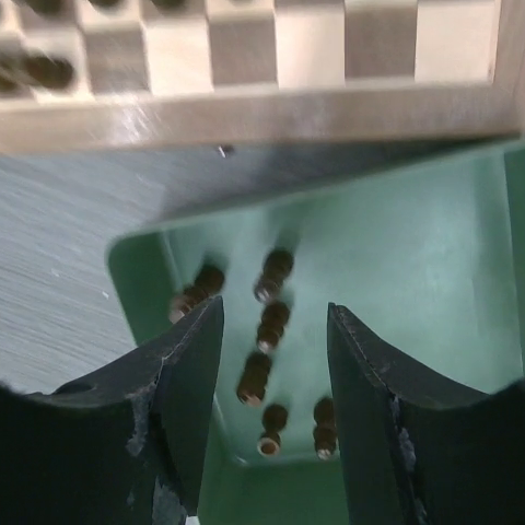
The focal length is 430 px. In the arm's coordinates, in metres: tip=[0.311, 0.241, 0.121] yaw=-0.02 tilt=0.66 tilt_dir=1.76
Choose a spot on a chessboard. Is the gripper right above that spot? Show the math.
Chessboard: at (299, 70)
Going straight down, the gripper lands at: (301, 255)
Error right in the image ≈ -0.001 m
Error up in the image ≈ 0.092 m
Image right, in the arm's axes = (cos(yaw), sin(yaw)) = (cos(-0.02), sin(-0.02)) = (1.000, -0.020)
Image up, in the arm's axes = (-sin(yaw), cos(yaw)) = (0.020, 1.000)
Move = error right × image right + error up × image up = -0.001 × (1.000, -0.020) + 0.092 × (0.020, 1.000) = (0.001, 0.092) m
New position = tip + move = (0.311, 0.241) + (0.001, 0.092) = (0.312, 0.333) m
Distance to move = √(0.001² + 0.092²) = 0.092 m
Lined up (within 0.02 m)? 0.092 ≥ 0.02, so no
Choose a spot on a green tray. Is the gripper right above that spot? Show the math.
Green tray: at (447, 251)
Going straight down, the gripper lands at: (301, 255)
Error right in the image ≈ 0.079 m
Error up in the image ≈ 0.006 m
Image right, in the arm's axes = (cos(yaw), sin(yaw)) = (cos(-0.02), sin(-0.02)) = (1.000, -0.020)
Image up, in the arm's axes = (-sin(yaw), cos(yaw)) = (0.020, 1.000)
Move = error right × image right + error up × image up = 0.079 × (1.000, -0.020) + 0.006 × (0.020, 1.000) = (0.079, 0.004) m
New position = tip + move = (0.311, 0.241) + (0.079, 0.004) = (0.390, 0.245) m
Distance to move = √(0.079² + 0.004²) = 0.079 m
Lined up (within 0.02 m)? 0.079 ≥ 0.02, so no
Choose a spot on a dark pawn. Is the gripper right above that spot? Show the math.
Dark pawn: at (275, 418)
Going straight down, the gripper lands at: (301, 255)
Error right in the image ≈ -0.014 m
Error up in the image ≈ -0.104 m
Image right, in the arm's axes = (cos(yaw), sin(yaw)) = (cos(-0.02), sin(-0.02)) = (1.000, -0.020)
Image up, in the arm's axes = (-sin(yaw), cos(yaw)) = (0.020, 1.000)
Move = error right × image right + error up × image up = -0.014 × (1.000, -0.020) + (-0.104) × (0.020, 1.000) = (-0.016, -0.104) m
New position = tip + move = (0.311, 0.241) + (-0.016, -0.104) = (0.295, 0.137) m
Distance to move = √((-0.016)² + (-0.104)²) = 0.105 m
Lined up (within 0.02 m)? 0.105 ≥ 0.02, so no
